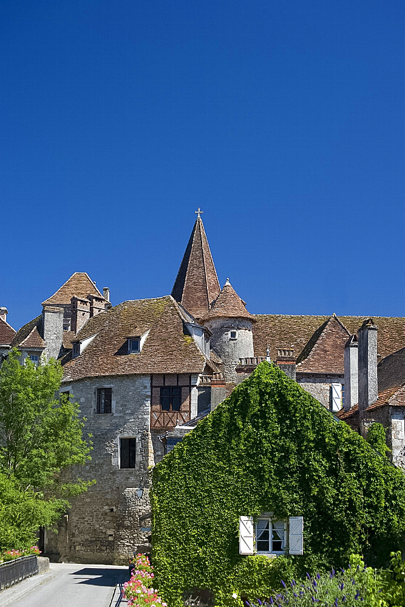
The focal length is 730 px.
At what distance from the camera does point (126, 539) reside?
29047 millimetres

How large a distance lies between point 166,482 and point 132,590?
2399mm

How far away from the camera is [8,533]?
23.2m

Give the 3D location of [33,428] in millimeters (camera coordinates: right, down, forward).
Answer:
(-6551, 4842, 28266)

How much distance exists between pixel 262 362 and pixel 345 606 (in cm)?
648

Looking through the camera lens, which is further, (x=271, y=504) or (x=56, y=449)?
(x=56, y=449)

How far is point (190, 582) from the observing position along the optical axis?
15.0 meters

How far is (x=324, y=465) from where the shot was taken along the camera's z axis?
14883 mm

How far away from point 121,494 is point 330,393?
11.0 metres

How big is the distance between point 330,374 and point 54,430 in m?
13.1

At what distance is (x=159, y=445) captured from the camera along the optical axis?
2927 cm

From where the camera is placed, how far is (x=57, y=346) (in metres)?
37.0

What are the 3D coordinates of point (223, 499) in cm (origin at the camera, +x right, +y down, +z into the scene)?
(44, 410, 1520)

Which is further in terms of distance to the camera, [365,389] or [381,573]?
[365,389]

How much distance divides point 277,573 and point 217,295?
1081 inches

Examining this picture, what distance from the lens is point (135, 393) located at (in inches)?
1200

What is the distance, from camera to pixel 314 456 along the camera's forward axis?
49.1 feet

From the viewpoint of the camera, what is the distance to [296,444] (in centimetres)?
1516

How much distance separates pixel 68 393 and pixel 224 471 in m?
18.2

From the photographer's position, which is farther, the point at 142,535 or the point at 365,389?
the point at 142,535

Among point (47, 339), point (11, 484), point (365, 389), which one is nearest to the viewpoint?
point (365, 389)

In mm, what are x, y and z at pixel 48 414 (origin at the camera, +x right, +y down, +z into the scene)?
(-5998, 4350, 28438)

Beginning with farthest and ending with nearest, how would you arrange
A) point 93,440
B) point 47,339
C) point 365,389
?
point 47,339
point 93,440
point 365,389
